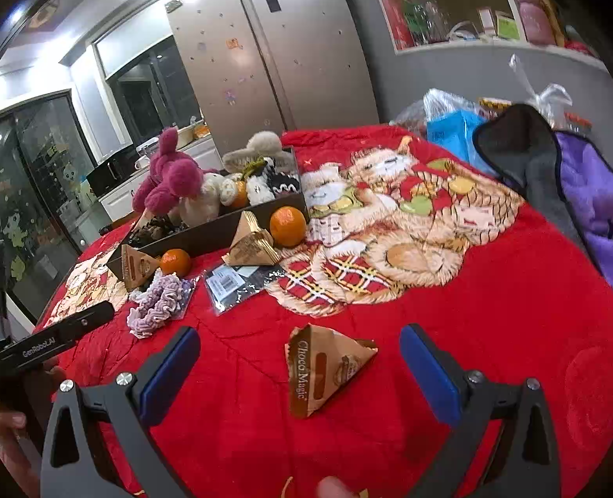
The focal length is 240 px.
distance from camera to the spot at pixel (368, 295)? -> Approximately 169 millimetres
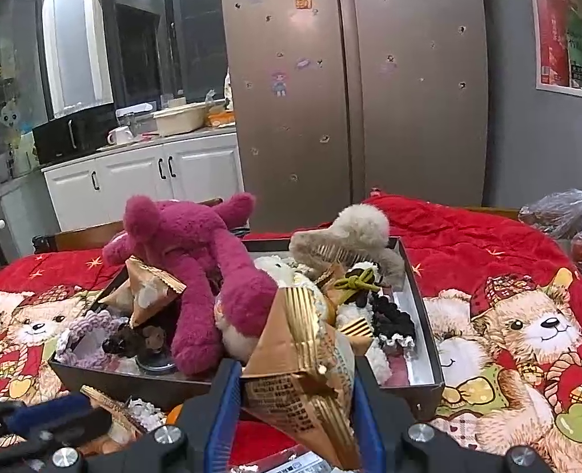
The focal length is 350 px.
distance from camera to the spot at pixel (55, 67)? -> Approximately 1769 millimetres
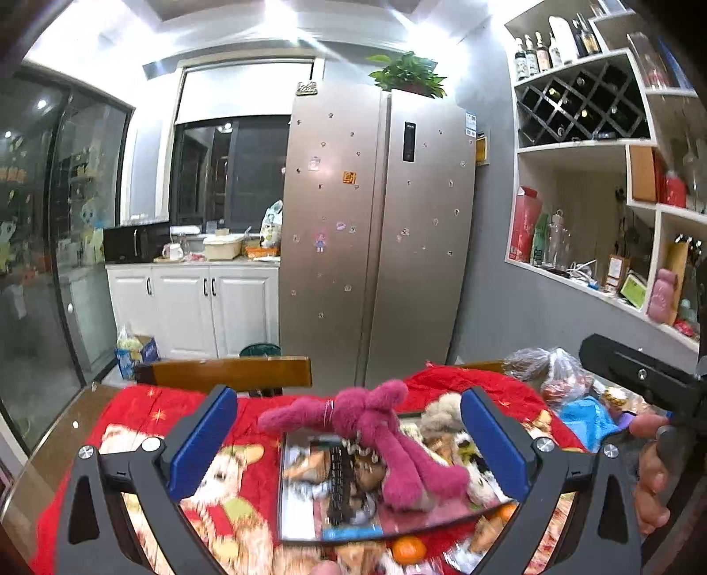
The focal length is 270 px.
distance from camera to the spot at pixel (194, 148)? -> Approximately 1629 millimetres
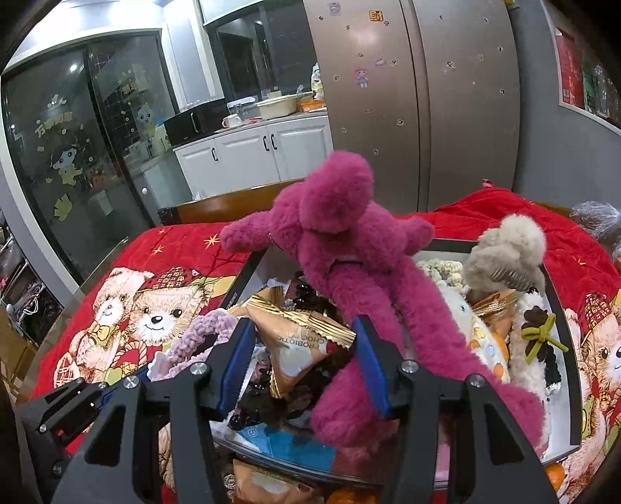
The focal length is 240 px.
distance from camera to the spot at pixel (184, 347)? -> Approximately 135 millimetres
